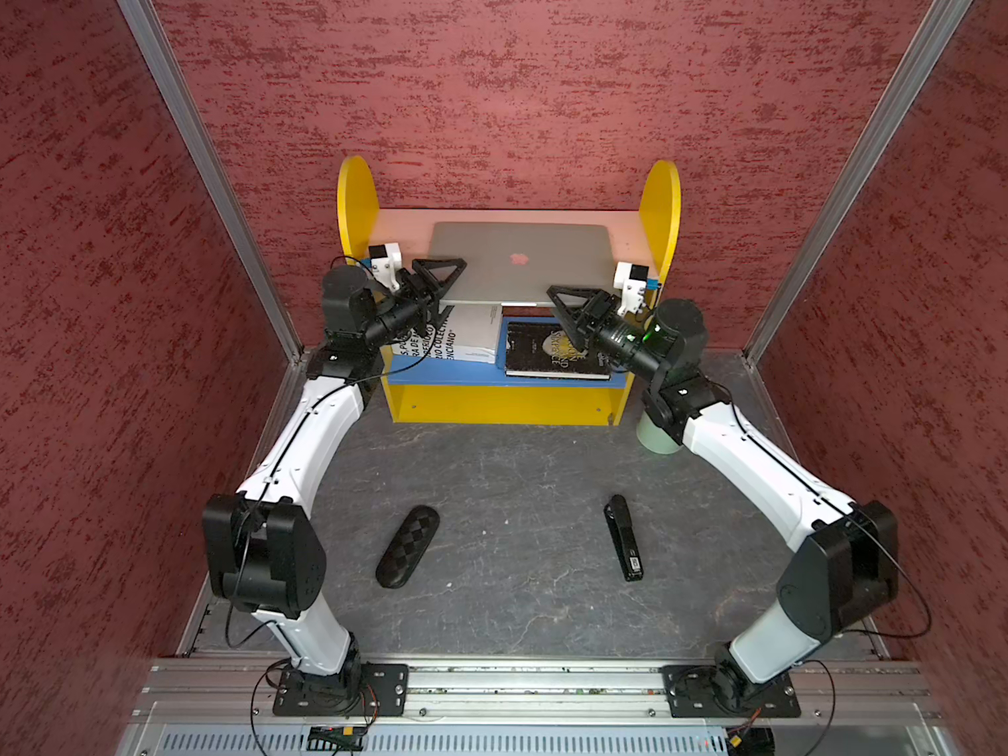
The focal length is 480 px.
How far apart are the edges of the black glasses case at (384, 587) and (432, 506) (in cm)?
16.5
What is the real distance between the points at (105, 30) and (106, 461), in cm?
61.0
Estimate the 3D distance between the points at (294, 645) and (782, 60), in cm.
110.1
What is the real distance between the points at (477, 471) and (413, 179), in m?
0.595
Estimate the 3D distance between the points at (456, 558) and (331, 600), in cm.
22.9
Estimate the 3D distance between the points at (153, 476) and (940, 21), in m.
1.394
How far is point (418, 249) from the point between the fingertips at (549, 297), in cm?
25.4
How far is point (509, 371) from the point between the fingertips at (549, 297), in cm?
28.3
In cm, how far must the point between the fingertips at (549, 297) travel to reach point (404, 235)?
30.5
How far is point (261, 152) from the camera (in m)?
0.885
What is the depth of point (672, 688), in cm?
75.1
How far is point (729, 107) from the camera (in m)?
0.825
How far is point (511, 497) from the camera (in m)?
0.979
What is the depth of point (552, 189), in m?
0.932
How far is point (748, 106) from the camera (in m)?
0.823
